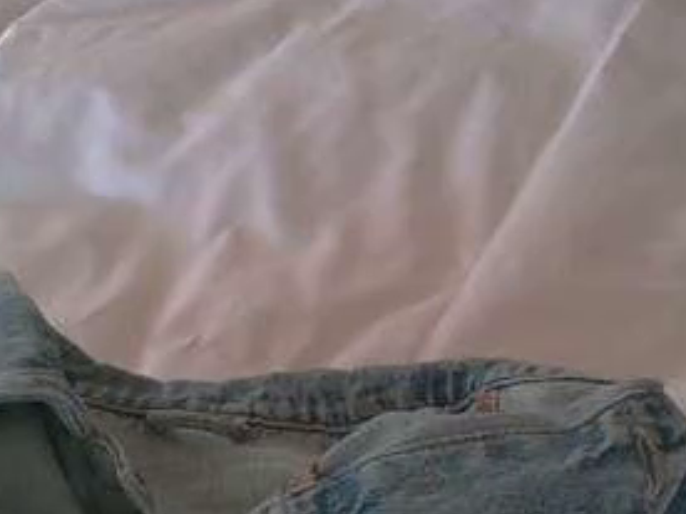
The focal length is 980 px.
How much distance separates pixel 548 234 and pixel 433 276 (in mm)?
63

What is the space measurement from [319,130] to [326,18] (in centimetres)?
14.9

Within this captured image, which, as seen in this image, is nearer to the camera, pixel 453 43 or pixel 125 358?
pixel 125 358

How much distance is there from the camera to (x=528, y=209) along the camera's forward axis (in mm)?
517

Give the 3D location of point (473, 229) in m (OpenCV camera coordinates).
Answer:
(0.068, -0.014, 0.513)

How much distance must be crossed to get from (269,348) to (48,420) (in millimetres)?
177

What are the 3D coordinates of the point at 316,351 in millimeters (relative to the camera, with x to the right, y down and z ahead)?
(-12, 45, 463)

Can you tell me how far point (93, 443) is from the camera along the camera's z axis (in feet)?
0.99

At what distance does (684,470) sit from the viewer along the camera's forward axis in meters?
0.28

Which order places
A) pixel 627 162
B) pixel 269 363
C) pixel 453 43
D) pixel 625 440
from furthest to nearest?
pixel 453 43
pixel 627 162
pixel 269 363
pixel 625 440

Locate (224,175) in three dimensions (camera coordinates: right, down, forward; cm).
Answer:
(-6.9, -4.7, 57.3)

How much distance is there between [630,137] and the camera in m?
0.56

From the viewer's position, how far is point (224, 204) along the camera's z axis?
55.5cm

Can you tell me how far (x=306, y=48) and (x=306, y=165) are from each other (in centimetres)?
13.3

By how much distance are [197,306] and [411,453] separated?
24.8cm

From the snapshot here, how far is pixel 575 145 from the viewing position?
553 mm

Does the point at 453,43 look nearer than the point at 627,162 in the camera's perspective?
No

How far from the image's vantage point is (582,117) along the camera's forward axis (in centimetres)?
57.3

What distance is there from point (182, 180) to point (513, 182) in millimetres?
191

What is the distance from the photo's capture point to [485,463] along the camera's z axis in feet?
0.90

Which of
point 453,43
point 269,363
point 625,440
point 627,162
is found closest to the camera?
point 625,440

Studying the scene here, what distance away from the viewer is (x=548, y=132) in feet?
1.85
